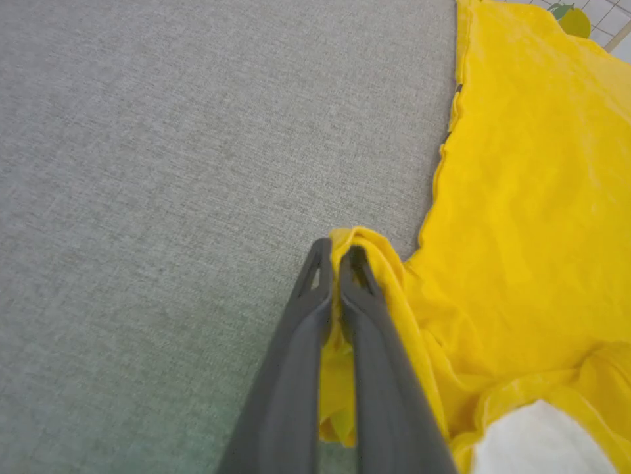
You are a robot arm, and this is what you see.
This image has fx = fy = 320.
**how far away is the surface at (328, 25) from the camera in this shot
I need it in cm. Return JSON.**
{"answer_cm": 18.7}

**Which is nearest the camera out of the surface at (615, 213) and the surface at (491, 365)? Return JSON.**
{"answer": "surface at (491, 365)"}

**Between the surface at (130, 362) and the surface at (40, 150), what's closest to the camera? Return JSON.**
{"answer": "surface at (130, 362)"}

